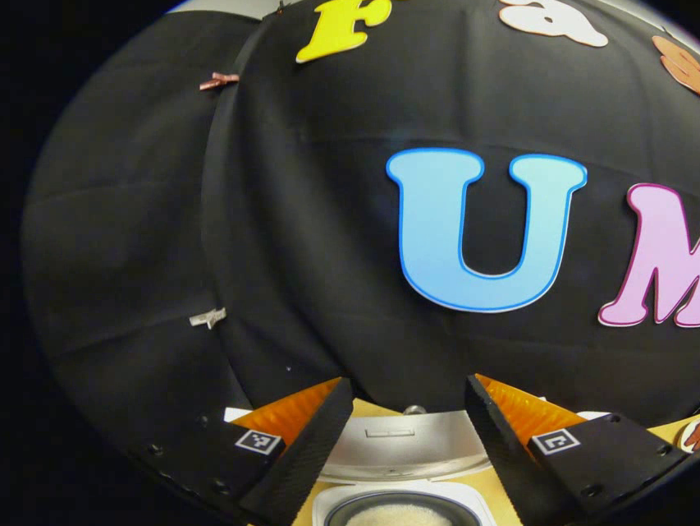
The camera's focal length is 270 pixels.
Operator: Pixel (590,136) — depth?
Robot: 23.1 centimeters
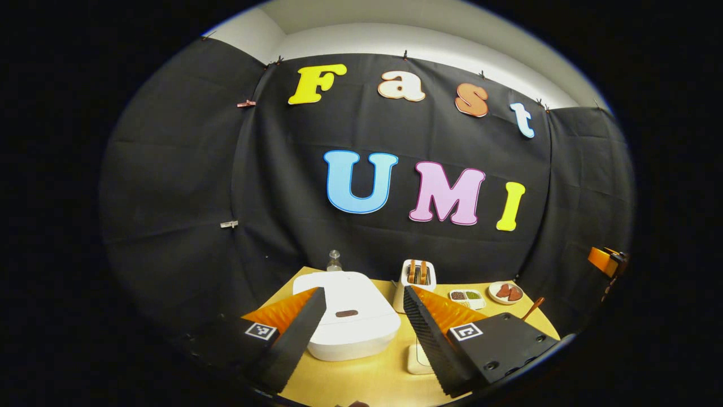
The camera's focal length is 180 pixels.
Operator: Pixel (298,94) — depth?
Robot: 74.6 centimeters
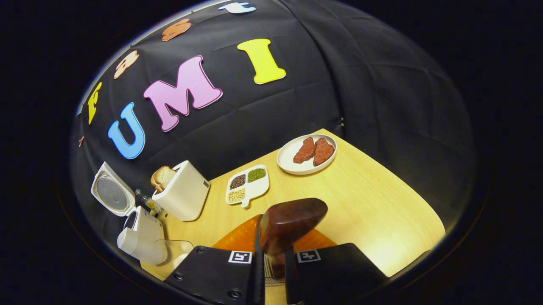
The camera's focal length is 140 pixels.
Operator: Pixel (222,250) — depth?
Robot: 6.2 centimeters
